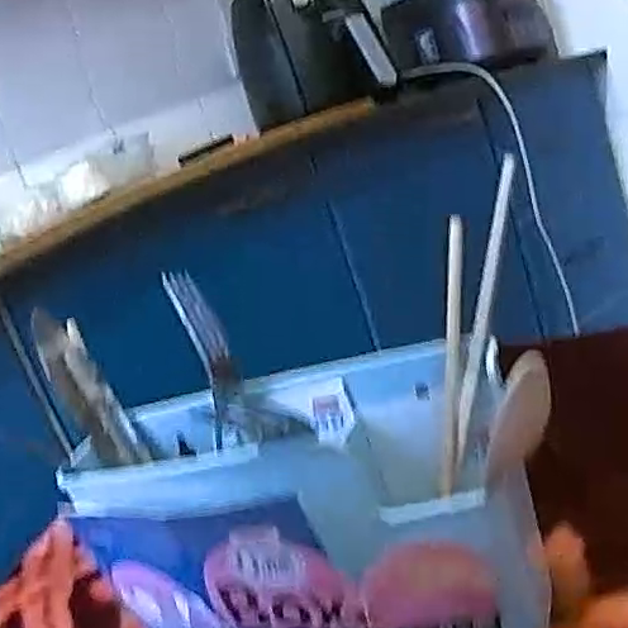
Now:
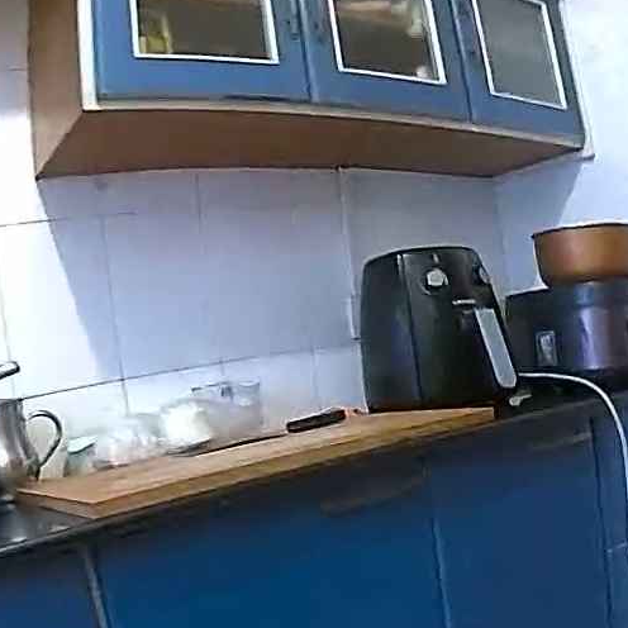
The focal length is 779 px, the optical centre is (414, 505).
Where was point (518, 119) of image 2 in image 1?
out of view
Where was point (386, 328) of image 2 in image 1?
[263, 56]
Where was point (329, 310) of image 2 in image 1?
[207, 55]
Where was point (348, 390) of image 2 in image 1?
[237, 120]
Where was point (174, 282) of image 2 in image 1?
[48, 64]
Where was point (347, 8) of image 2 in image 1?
out of view
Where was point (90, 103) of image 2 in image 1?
out of view
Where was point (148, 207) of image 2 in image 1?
[9, 2]
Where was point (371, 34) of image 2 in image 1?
out of view
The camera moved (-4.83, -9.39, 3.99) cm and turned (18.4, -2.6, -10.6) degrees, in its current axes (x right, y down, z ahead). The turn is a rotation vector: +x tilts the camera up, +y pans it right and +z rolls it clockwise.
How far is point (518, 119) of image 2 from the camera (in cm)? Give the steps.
Same point in image 1: out of view, so can't triangulate
Depth ≈ 140.8 cm
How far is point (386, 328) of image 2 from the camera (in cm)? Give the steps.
Same point in image 1: (263, 56)
Lens distortion: too large to triangulate
Depth ≈ 132.9 cm
